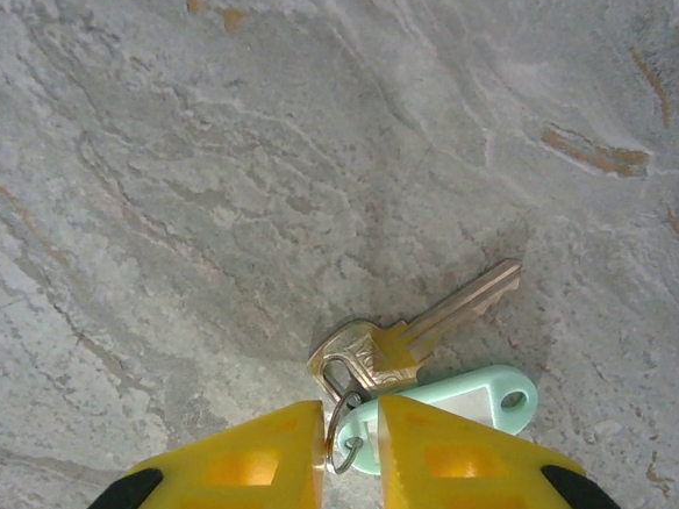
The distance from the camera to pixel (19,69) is 3.4 inches.
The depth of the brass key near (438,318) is 4.0 inches.
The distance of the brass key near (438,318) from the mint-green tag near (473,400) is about 0.9 inches.
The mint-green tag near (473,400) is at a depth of 4.2 inches.
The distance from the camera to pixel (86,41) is 3.3 inches.
